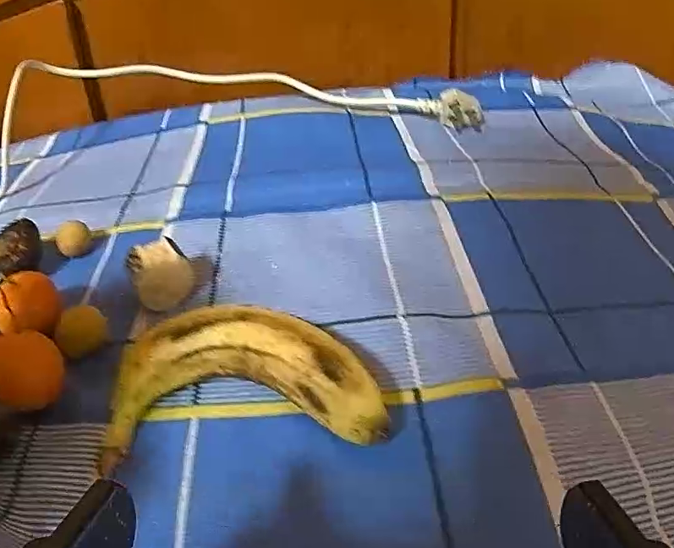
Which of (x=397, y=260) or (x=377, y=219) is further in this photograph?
(x=377, y=219)

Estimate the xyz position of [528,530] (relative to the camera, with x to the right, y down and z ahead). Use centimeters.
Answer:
(6.4, 8.5, 15.1)

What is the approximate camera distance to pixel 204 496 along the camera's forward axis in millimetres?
171

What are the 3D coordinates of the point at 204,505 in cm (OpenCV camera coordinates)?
(-4.8, 8.1, 16.8)

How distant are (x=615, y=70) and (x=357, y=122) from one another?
311 millimetres

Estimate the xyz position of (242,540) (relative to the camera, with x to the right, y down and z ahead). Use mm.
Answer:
(-32, 89, 156)

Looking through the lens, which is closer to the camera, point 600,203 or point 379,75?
point 600,203

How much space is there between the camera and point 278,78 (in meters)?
0.448

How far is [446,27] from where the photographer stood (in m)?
0.477

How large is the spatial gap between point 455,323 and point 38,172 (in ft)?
1.273

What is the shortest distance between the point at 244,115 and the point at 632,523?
1.414 ft

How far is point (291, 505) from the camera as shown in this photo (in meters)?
0.167

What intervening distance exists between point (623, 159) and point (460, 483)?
1.059ft

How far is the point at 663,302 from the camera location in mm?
241

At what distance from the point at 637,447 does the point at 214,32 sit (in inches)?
19.16

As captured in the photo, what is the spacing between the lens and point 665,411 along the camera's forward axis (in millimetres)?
185

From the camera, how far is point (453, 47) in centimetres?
49.3

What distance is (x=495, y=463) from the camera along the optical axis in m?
0.176

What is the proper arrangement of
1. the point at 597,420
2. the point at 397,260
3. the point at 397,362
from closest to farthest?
the point at 597,420 < the point at 397,362 < the point at 397,260

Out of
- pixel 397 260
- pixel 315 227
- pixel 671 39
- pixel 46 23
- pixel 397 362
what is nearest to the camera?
pixel 397 362

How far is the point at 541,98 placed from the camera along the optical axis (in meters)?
0.466

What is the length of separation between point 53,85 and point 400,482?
52.3cm

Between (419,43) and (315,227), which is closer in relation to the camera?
(315,227)
